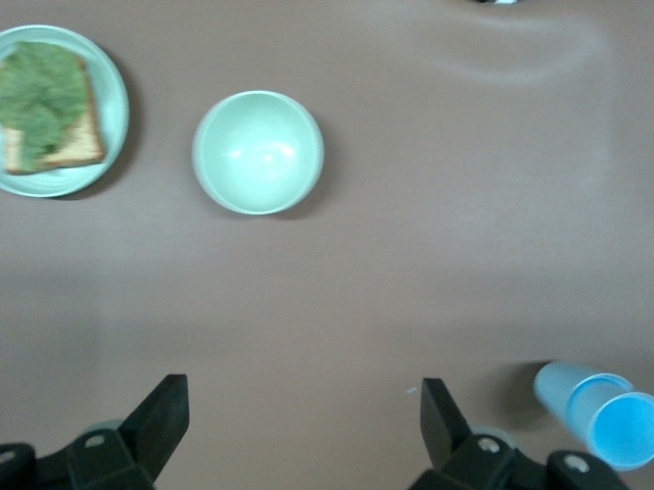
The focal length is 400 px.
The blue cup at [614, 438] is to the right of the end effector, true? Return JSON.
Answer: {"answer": true}
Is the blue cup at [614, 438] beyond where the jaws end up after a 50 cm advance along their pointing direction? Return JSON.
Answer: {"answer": false}
